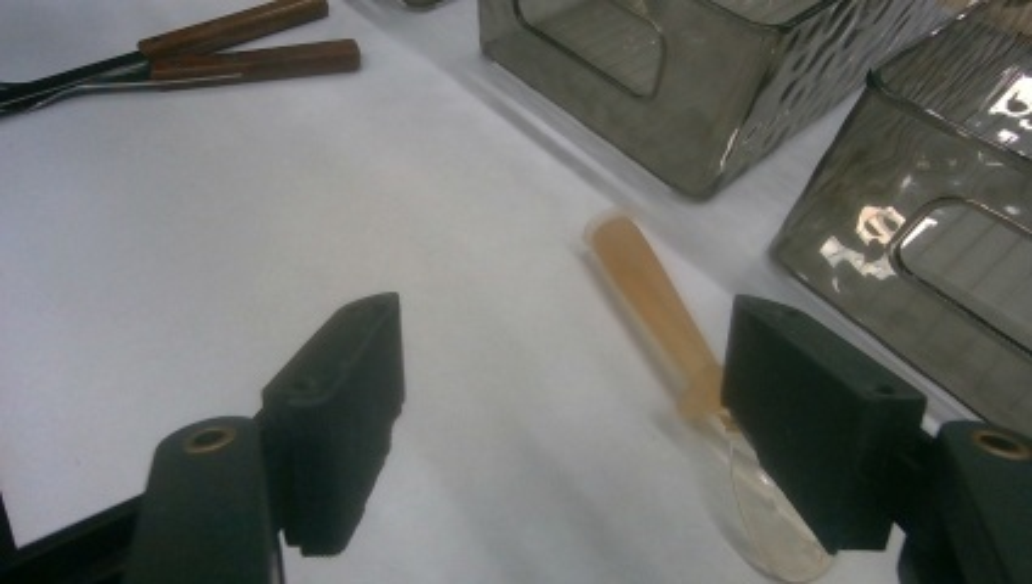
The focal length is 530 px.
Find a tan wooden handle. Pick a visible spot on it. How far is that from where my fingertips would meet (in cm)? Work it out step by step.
Where the fingertips would meet: pixel (556, 332), depth ≈ 11.2 cm
Tan wooden handle: pixel (629, 261), depth ≈ 18.8 cm
Forward = object depth − fingertip depth = 18.8 − 11.2 = 7.6 cm
Right of the fingertips ≈ 3.2 cm
Down from the fingertips ≈ -2.0 cm
Total distance = √(forward² + right² + down²) = √(7.6² + 3.2² + (-2.0)²) = 8.5 cm
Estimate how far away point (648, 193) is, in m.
0.224
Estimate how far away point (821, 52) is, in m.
0.192
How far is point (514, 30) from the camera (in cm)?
24.6
